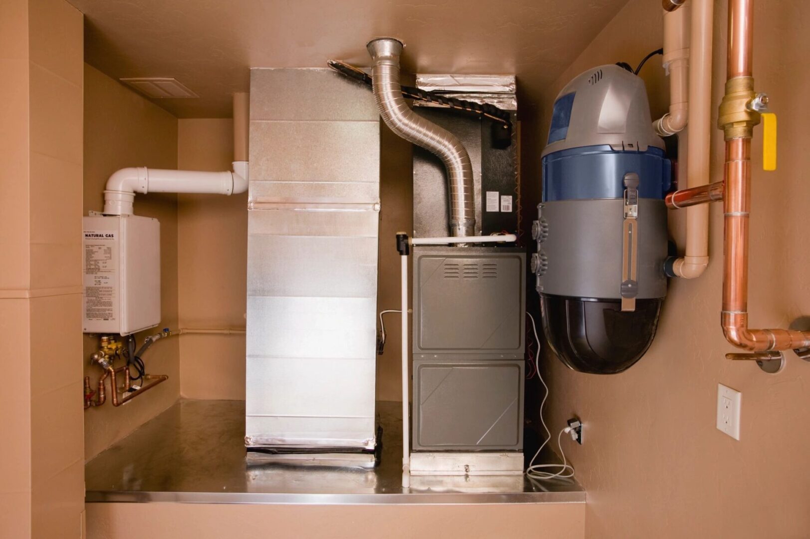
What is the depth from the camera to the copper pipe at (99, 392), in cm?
268.0
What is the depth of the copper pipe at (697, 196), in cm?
127.3
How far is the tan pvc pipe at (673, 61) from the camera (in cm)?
142.4
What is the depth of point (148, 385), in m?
2.928
